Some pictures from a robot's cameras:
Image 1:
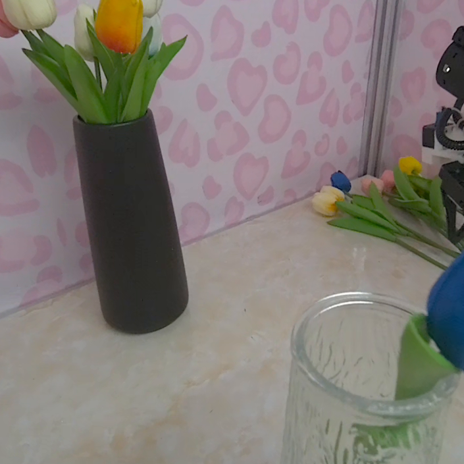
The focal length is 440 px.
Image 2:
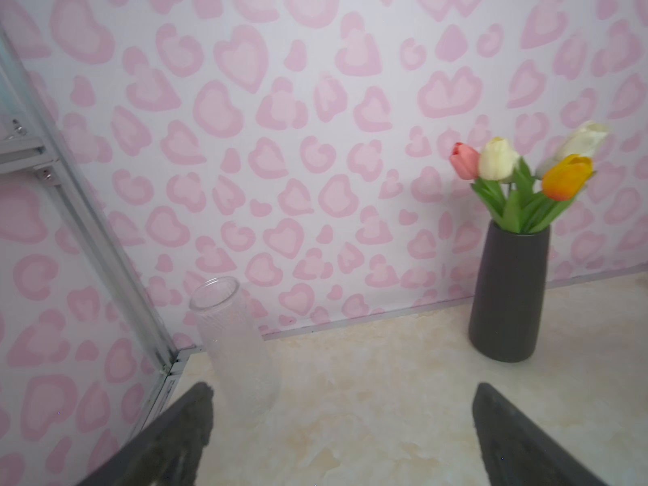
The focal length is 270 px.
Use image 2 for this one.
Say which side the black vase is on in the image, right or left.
Right.
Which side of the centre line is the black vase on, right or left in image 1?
Left.
